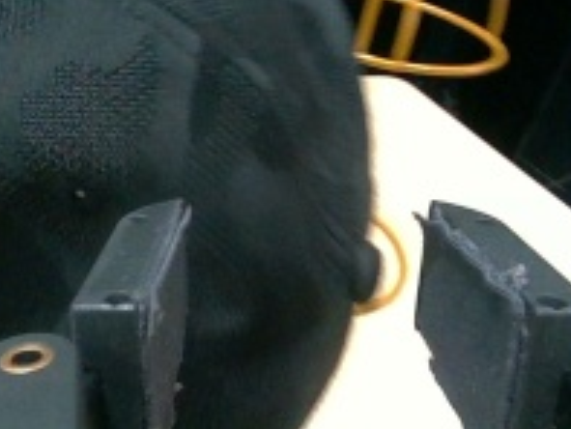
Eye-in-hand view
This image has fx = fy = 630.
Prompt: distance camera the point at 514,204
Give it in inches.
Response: I'd say 24.3 inches.

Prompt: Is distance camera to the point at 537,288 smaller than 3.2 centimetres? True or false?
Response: False.

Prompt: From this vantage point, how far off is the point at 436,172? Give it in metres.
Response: Close to 0.633 metres.

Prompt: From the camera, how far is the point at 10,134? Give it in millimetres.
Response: 129 millimetres.

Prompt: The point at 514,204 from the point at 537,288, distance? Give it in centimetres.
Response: Estimated: 57.0 centimetres.

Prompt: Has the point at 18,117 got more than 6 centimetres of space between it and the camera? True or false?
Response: True.

